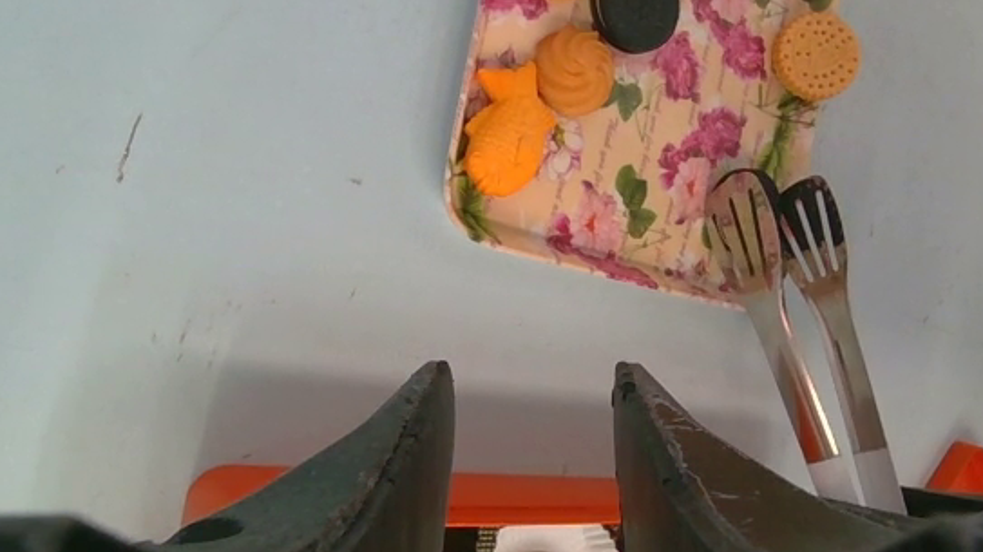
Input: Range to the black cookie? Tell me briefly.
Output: Around 367 millimeters.
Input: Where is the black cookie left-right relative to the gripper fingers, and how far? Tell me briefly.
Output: 47 millimeters to the right to line up with the black cookie.
